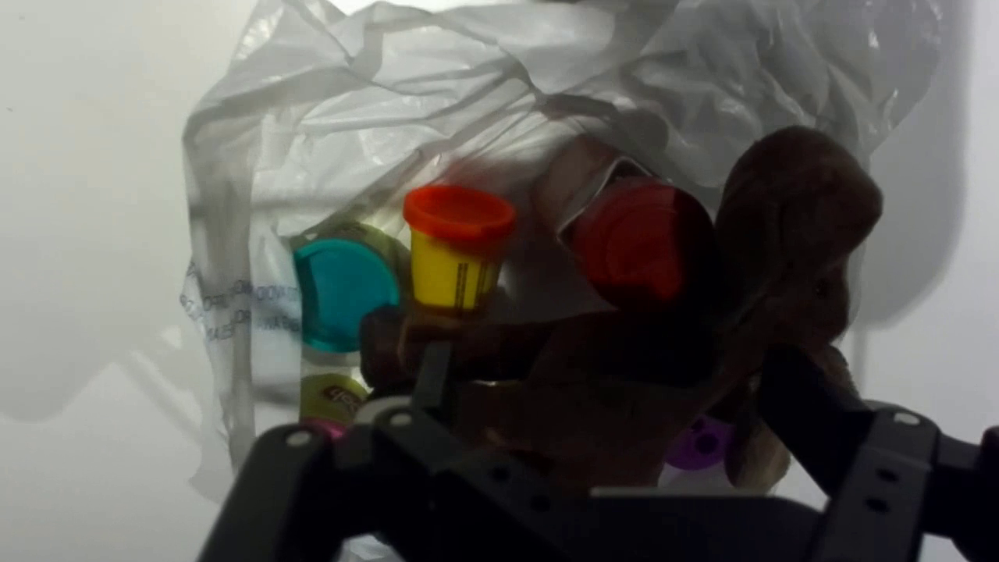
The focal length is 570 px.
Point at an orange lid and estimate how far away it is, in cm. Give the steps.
Position in the image: (456, 213)
Opposite edges: (403, 209), (515, 217)
Size in pixels = sqrt((515 - 403)**2 + (217 - 209)**2) = 112 px
Real size ~ 5.0 cm
Depth = focal length * real size / size in pixels = 570 * 5.0 / 112 = 25.4 cm
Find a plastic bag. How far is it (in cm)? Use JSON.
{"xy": [376, 102], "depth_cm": 20.6}
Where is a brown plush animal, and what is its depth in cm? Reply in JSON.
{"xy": [612, 377], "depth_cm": 16.8}
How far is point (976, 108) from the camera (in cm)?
28.7
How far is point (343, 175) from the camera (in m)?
0.222
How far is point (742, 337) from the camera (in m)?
0.161
